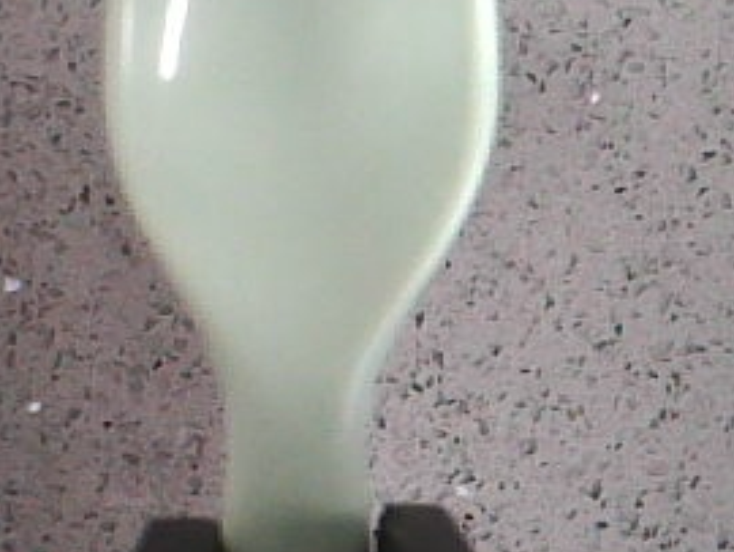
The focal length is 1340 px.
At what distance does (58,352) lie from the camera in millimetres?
255

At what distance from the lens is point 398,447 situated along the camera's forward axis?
25.9 centimetres

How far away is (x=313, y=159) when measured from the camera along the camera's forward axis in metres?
0.120

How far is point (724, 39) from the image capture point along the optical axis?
27.9 cm

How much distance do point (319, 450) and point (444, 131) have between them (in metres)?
0.031

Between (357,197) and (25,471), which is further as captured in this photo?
(25,471)

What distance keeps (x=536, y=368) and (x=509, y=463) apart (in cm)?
1.9

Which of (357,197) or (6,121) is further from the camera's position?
(6,121)

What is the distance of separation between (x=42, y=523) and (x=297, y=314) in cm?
14.9

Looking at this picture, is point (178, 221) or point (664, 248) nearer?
point (178, 221)

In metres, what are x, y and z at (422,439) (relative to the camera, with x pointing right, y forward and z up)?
(0.011, 0.260, -0.032)

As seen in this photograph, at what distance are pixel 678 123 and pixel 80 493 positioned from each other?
0.139 m

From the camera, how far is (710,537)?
262 mm

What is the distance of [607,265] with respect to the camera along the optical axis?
10.59 inches

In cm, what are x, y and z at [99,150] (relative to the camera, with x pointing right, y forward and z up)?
(-5.3, 26.2, 2.5)

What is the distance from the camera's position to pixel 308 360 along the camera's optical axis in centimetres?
11.7

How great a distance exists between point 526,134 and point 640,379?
0.053m

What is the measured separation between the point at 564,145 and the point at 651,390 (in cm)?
5.1

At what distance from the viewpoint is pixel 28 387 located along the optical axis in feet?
0.831

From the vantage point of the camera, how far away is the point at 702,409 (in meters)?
0.266

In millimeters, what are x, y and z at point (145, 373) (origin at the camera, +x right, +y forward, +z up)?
(-43, 256, -19)
